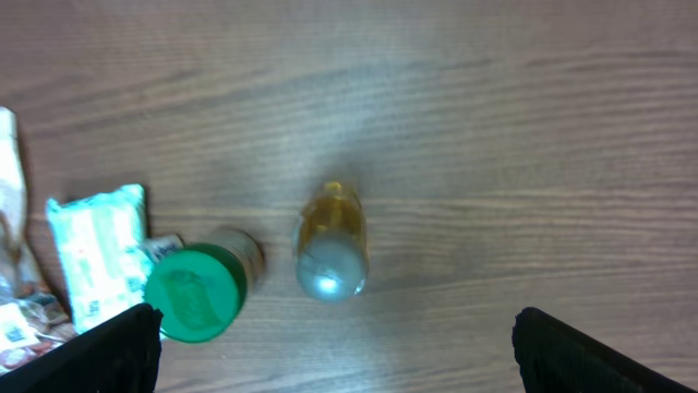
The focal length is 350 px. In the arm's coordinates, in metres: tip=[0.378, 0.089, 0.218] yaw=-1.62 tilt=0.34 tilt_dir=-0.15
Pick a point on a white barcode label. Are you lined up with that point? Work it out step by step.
White barcode label: pixel (23, 338)
Going straight down, the gripper lands at: (341, 263)
Gap right in the image ≈ -0.262 m
Gap up in the image ≈ -0.105 m
Image right, in the arm's axes = (cos(yaw), sin(yaw)) = (cos(-1.62), sin(-1.62)) = (-0.049, -0.999)
Image up, in the arm's axes = (-sin(yaw), cos(yaw)) = (0.999, -0.049)
Move = gap right × image right + gap up × image up = -0.262 × (-0.049, -0.999) + (-0.105) × (0.999, -0.049) = (-0.092, 0.267) m
Target = tip + move = (0.378, 0.089) + (-0.092, 0.267) = (0.286, 0.356) m
Distance to move = √((-0.092)² + 0.267²) = 0.282 m
Lined up (within 0.02 m)? 0.282 ≥ 0.02, so no
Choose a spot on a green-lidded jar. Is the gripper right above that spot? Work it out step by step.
Green-lidded jar: pixel (202, 282)
Going straight down, the gripper lands at: (341, 263)
Gap right in the image ≈ -0.092 m
Gap up in the image ≈ -0.037 m
Image right, in the arm's axes = (cos(yaw), sin(yaw)) = (cos(-1.62), sin(-1.62)) = (-0.049, -0.999)
Image up, in the arm's axes = (-sin(yaw), cos(yaw)) = (0.999, -0.049)
Move = gap right × image right + gap up × image up = -0.092 × (-0.049, -0.999) + (-0.037) × (0.999, -0.049) = (-0.032, 0.094) m
Target = tip + move = (0.378, 0.089) + (-0.032, 0.094) = (0.346, 0.183) m
Distance to move = √((-0.032)² + 0.094²) = 0.099 m
Lined up (within 0.02 m)? 0.099 ≥ 0.02, so no
